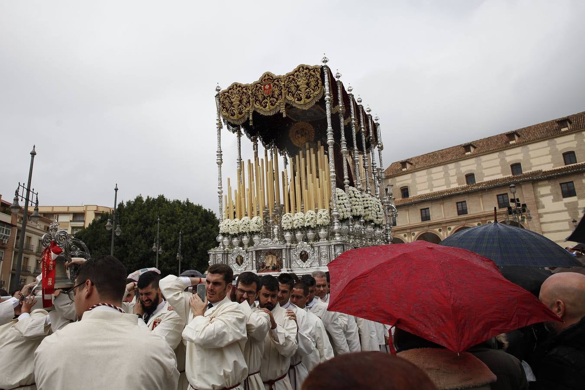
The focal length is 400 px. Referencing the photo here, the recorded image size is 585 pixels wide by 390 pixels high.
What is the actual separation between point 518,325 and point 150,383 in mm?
2344

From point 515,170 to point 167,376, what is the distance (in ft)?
124

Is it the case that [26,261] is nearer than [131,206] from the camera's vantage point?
No

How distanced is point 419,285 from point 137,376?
1.88m

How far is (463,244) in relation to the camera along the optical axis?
511 cm

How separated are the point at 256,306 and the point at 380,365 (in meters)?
4.30

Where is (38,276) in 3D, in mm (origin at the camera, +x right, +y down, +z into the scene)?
(-2742, 878, 4277)

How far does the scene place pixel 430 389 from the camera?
1014mm

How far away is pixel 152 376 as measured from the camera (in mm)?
2439

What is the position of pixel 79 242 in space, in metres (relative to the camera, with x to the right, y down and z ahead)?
(-2.51, 0.56, 4.67)

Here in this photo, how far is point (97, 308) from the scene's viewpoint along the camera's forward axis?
2.57 meters

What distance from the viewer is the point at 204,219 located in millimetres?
34781

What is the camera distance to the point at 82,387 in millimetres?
2277

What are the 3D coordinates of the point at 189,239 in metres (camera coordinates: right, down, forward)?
(-8.31, 3.61, 31.83)

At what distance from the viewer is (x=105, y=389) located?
2.29 meters

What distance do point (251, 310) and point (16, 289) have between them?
13.4ft

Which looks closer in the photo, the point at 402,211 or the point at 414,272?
the point at 414,272

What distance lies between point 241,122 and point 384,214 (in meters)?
6.83

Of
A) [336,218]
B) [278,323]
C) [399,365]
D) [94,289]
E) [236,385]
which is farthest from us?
[336,218]

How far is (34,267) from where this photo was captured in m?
42.1

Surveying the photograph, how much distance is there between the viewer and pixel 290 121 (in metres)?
16.3

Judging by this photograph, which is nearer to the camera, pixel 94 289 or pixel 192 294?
pixel 94 289

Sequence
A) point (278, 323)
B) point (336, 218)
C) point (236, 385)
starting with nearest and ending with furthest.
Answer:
1. point (236, 385)
2. point (278, 323)
3. point (336, 218)
